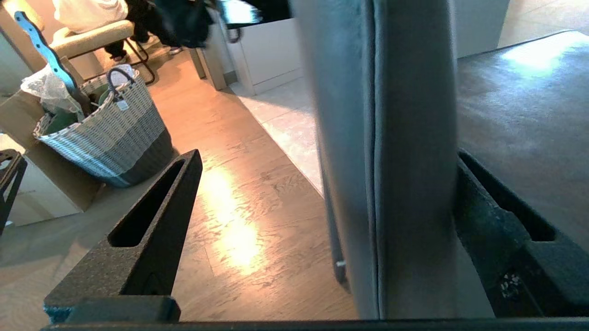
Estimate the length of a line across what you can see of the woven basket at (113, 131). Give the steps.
Actual size ~ 37.8 cm
Edges: (65, 157), (156, 109)
Size in the image = sqrt((156 - 65)**2 + (157 - 109)**2) = 103 px
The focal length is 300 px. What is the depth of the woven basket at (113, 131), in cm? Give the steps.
Distance from the camera = focal length * actual size / size in the image = 300 * 37.8 / 103 = 110.1 cm
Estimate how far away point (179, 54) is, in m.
2.503
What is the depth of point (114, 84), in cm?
109.4
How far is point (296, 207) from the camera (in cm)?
102.6
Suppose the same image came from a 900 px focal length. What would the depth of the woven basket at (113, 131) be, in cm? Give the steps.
Distance from the camera = focal length * actual size / size in the image = 900 * 37.8 / 103 = 330.3 cm
